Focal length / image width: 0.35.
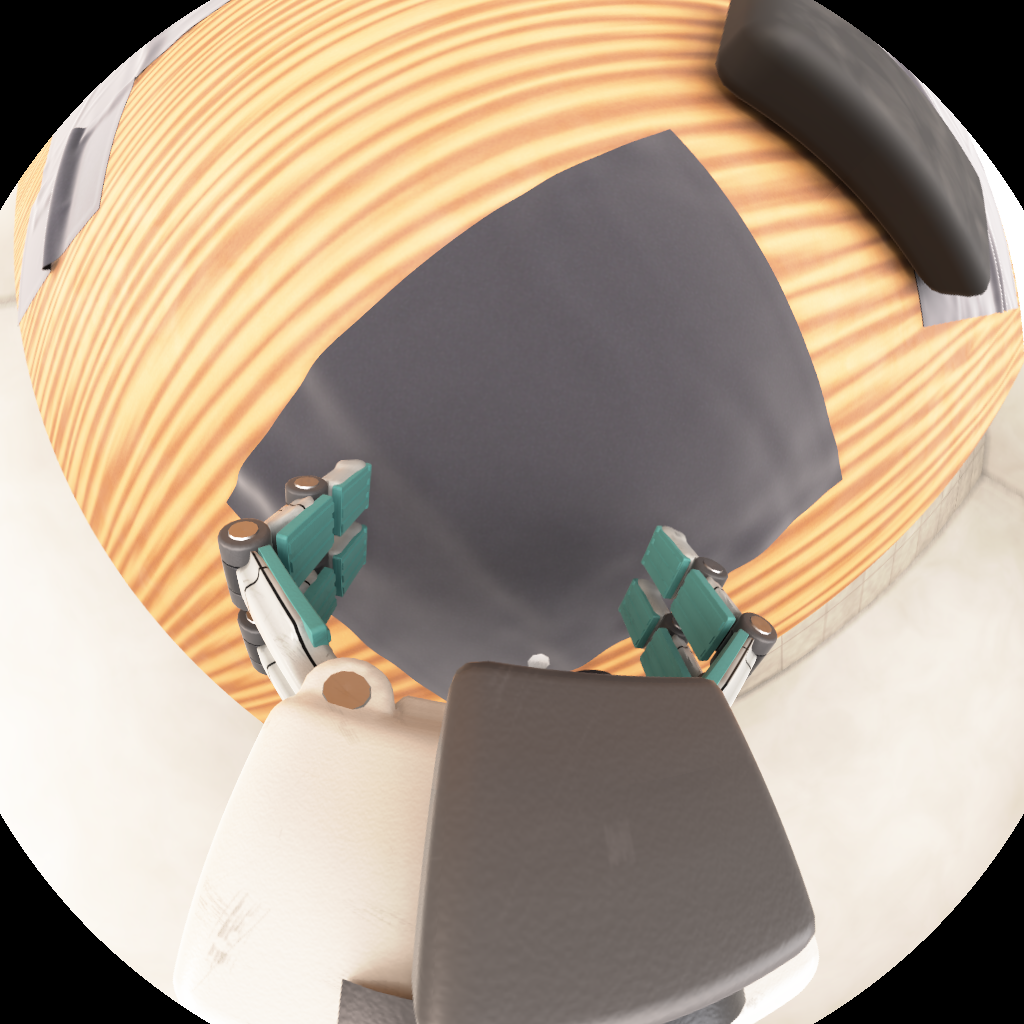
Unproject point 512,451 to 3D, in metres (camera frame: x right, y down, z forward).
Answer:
(0.000, -0.031, 0.181)

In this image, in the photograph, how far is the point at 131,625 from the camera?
594 mm

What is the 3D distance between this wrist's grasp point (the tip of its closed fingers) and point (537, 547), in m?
0.058

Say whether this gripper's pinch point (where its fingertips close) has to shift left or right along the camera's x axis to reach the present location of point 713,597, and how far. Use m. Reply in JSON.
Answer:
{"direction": "right", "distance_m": 0.066}

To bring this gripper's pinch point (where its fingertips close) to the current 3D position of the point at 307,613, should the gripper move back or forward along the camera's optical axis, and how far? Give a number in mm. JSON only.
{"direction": "back", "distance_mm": 91}

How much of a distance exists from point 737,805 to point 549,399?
171 millimetres

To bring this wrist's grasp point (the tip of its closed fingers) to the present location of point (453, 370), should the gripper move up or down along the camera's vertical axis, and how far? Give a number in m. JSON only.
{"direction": "up", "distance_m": 0.082}

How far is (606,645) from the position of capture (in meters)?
0.239

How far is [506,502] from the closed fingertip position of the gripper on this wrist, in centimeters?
4.7

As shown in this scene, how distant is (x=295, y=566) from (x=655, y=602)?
0.439ft

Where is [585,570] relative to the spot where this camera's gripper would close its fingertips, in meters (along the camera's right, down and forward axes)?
(0.046, 0.022, 0.063)

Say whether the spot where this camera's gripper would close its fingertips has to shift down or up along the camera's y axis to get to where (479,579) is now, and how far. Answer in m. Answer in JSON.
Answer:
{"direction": "down", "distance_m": 0.027}

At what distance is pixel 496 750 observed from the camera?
2.3cm

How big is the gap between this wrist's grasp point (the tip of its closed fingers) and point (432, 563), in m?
0.077

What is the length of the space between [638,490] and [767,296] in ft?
0.464

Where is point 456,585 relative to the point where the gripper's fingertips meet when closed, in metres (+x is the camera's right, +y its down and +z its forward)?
(-0.032, 0.031, 0.066)

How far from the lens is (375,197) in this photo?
12.2cm

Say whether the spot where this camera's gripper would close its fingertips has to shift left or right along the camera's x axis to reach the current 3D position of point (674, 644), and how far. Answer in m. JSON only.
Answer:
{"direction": "right", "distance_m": 0.062}

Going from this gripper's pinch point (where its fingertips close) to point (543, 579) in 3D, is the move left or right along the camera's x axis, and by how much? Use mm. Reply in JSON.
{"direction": "right", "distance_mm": 21}

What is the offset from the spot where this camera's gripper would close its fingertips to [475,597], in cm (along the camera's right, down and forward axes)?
(-2.1, 4.0, 7.0)
